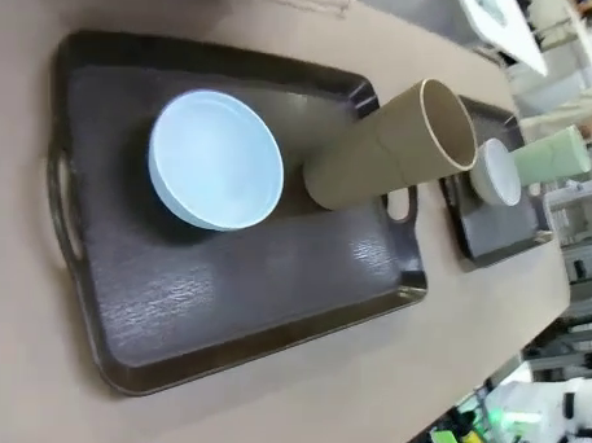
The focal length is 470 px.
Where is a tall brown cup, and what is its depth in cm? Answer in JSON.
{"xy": [386, 149], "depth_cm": 38.4}
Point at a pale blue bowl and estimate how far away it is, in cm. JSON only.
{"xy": [215, 159], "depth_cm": 36.5}
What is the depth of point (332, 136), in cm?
51.7
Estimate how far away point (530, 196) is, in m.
0.930
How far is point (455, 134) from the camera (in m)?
0.421
